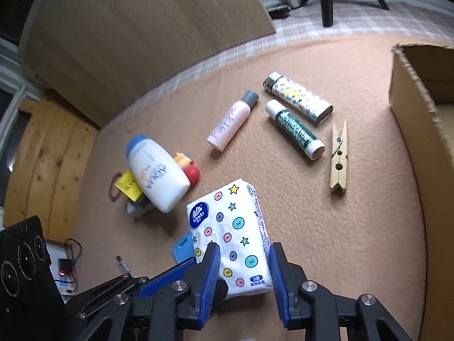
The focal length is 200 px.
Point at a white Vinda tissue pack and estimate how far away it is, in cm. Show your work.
Location: (235, 235)
Endpoints: (217, 189), (244, 295)
Apparent size = sqrt((244 - 217)^2 + (295 - 189)^2) = 109 px
Actual size: about 7.2 cm
Depth = focal length * actual size / apparent size = 200 * 7.2 / 109 = 13.2 cm
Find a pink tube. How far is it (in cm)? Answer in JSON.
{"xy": [232, 119], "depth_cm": 18.0}
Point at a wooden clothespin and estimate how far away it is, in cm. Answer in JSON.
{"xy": [339, 156], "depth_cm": 12.9}
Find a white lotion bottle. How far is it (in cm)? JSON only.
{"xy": [156, 174], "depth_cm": 17.1}
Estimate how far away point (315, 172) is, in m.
0.15
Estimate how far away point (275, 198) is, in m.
0.16
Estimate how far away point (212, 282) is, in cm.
8.8
